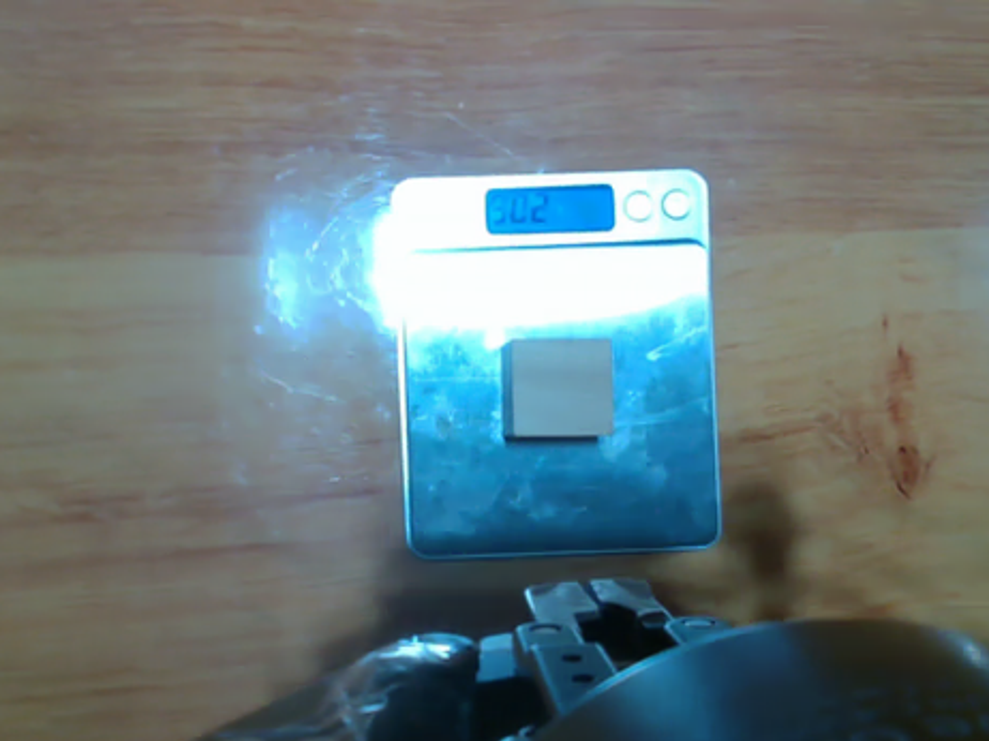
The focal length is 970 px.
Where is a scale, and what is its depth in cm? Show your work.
Location: (459, 482)
Endpoints: (540, 173), (555, 554)
Apparent size = √((555 - 540)² + (554 - 173)²) = 381 px
True size ≈ 12.7 cm
Distance = focal length · true size / apparent size = 970 · 12.7 / 381 = 32.3 cm
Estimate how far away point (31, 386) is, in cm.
32.9
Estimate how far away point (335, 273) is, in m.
0.33
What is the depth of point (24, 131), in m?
0.33
